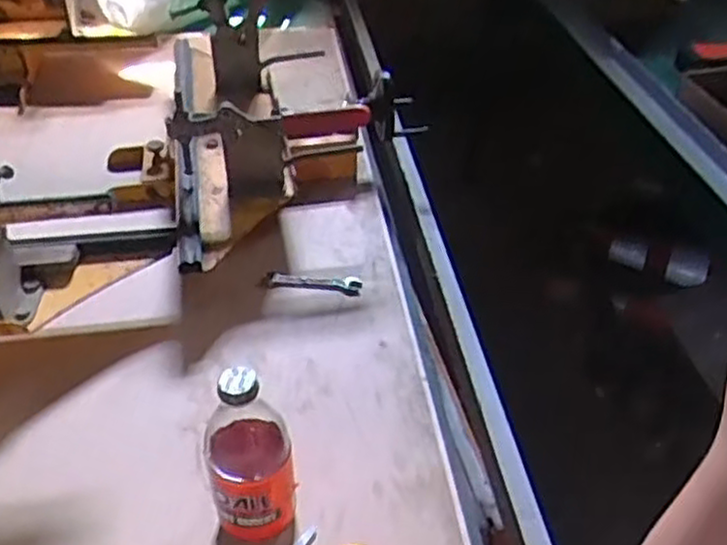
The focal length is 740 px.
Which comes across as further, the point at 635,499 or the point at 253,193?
the point at 635,499

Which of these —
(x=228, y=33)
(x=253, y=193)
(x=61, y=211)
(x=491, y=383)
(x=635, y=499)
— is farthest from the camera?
(x=635, y=499)

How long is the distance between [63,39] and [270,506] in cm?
95.6

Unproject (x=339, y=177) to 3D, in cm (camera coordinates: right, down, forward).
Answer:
(-3.2, -12.7, 100.1)

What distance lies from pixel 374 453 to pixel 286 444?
0.14m

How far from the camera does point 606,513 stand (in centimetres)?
226.0

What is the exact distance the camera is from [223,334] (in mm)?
819

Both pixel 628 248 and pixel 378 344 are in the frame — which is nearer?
pixel 378 344

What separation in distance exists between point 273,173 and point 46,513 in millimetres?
447

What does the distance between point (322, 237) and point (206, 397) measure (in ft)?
0.92

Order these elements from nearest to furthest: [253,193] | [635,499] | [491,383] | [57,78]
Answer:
1. [491,383]
2. [253,193]
3. [57,78]
4. [635,499]

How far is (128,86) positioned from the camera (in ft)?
4.12

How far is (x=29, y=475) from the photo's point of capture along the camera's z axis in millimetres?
653

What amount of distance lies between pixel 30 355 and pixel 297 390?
0.928 feet

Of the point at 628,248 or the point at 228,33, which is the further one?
the point at 628,248

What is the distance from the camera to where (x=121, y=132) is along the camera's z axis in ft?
3.61

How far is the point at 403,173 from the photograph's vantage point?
1073 millimetres

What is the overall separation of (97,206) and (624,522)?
2.03 meters

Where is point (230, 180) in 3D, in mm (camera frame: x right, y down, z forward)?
(-157, -108, 874)

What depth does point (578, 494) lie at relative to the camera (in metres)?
2.27

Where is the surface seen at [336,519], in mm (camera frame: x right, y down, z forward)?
(-23, 212, 639)

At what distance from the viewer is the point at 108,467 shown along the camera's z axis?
656 mm

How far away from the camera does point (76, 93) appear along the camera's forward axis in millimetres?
1242
